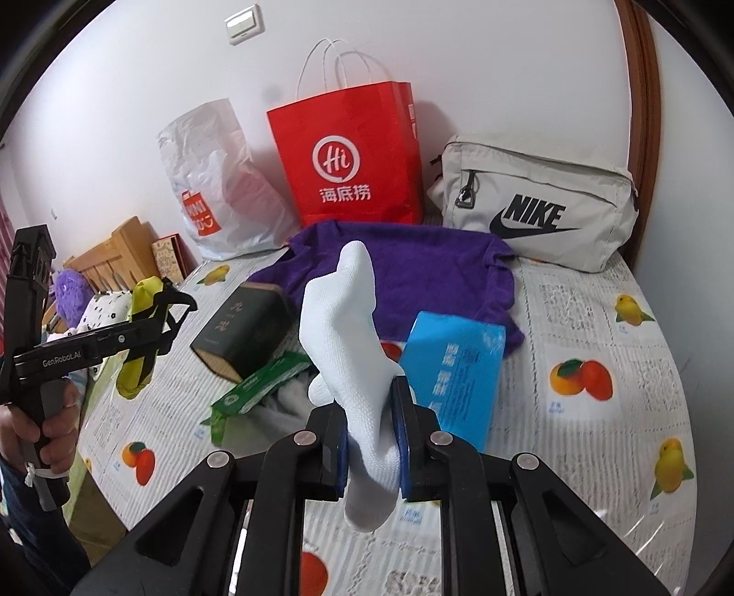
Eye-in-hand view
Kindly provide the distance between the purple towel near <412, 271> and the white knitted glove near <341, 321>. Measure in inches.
12.6in.
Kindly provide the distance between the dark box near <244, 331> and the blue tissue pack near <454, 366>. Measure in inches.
8.8in.
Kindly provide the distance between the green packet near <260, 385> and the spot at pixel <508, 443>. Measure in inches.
9.9in.
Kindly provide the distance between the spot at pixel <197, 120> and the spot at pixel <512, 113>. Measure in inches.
22.4in.
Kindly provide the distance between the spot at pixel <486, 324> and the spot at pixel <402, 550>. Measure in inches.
8.3in.
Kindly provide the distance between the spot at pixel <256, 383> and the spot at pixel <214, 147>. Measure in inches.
15.9in.
